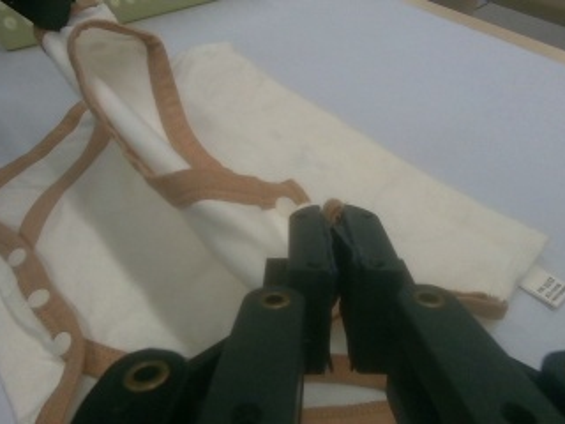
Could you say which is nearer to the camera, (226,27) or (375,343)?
(375,343)

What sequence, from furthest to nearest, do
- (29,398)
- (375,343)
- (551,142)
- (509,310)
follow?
(551,142) > (509,310) > (29,398) > (375,343)

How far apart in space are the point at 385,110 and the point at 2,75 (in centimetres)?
30.2

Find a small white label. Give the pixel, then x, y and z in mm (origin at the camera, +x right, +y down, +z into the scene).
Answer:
(546, 288), at (134, 39, 189)

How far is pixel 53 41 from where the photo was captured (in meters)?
0.189

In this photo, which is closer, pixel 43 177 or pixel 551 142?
pixel 43 177

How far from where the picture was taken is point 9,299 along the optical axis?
0.571 ft

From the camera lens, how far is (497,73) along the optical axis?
0.347 metres

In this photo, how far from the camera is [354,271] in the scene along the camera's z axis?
3.12 inches

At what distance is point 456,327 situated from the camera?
60 mm

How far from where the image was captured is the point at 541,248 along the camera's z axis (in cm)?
20.7

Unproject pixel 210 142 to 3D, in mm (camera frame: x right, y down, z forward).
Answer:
(-48, -47, 259)

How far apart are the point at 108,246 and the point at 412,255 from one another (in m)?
0.157

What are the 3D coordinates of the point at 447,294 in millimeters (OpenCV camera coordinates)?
(31, 15, 70)

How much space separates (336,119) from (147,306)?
18.6cm

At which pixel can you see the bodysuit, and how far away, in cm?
(276,124), 27.6 cm

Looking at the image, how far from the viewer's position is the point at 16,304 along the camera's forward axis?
17.2 centimetres

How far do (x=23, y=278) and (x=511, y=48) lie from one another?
0.456 m

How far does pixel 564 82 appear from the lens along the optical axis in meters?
0.341
